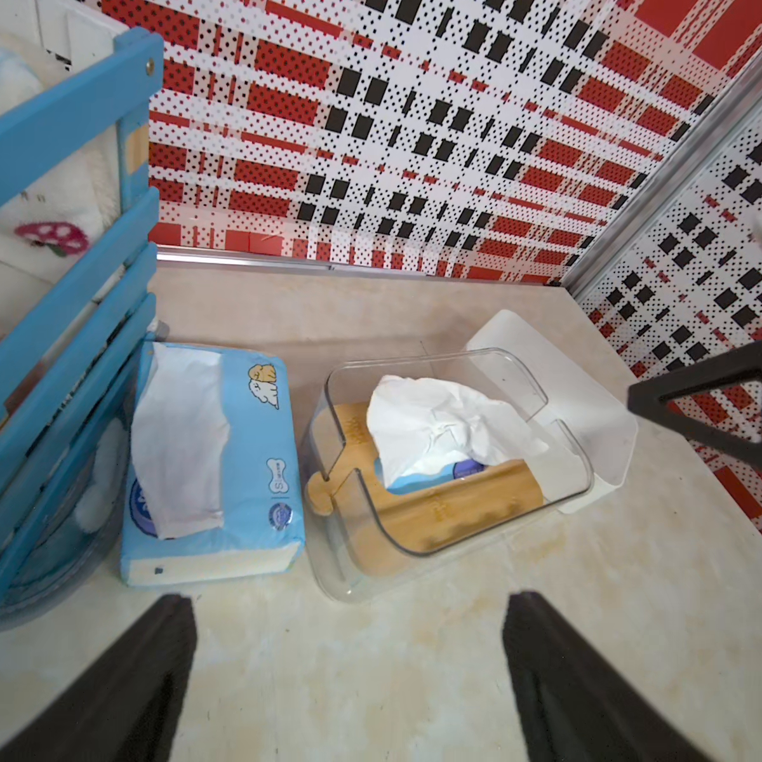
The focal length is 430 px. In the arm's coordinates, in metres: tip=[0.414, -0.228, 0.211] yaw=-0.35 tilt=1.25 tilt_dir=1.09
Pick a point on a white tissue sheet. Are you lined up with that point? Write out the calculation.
White tissue sheet: at (180, 424)
Spot straight below the gripper: (215, 730)
Offset right in the picture ≈ -0.057 m
Offset up in the picture ≈ 0.129 m
Picture right, in the arm's axes = (cos(yaw), sin(yaw)) = (cos(-0.35), sin(-0.35)) = (0.939, -0.343)
Picture up, in the arm's axes = (-sin(yaw), cos(yaw)) = (0.343, 0.939)
Move = offset right * picture right + offset up * picture up = -0.057 * (0.939, -0.343) + 0.129 * (0.343, 0.939) = (-0.009, 0.141) m
New position = tip + move = (0.414, -0.228) + (-0.009, 0.141) = (0.405, -0.087) m
Length of the move = sqrt((-0.009)^2 + 0.141^2) = 0.141 m
Lined up (within 0.02 m)? 0.141 >= 0.02, so no
